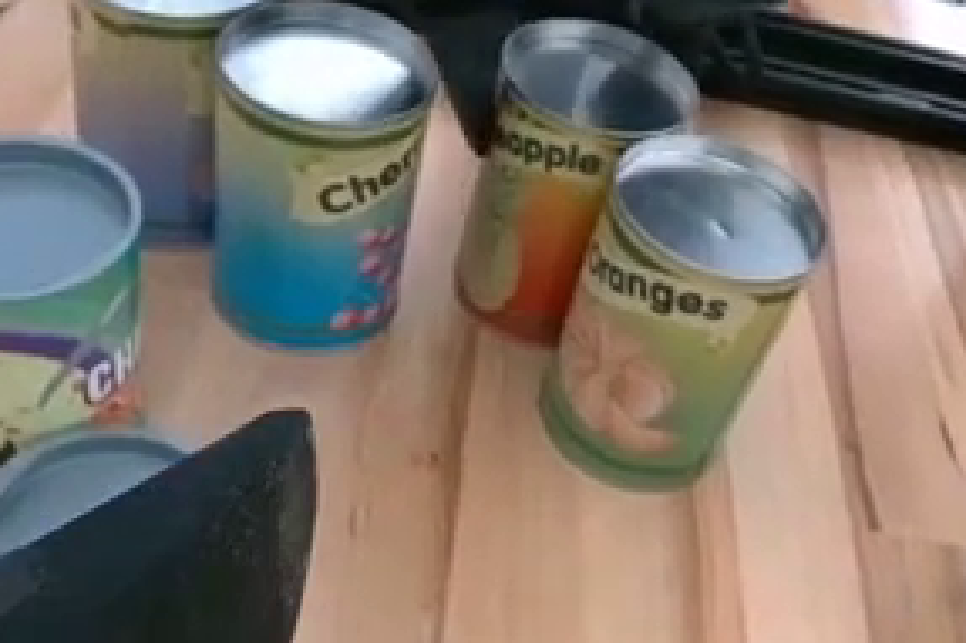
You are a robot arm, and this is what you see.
On a centred gripper, which side is a bumper pad against the tin located at (x=321, y=69) least needed, left or right?

right

Suppose a robot drags the tin located at (x=321, y=69) a little to the right. Relative to the image, is that toward the centre or away from the centre?

toward the centre

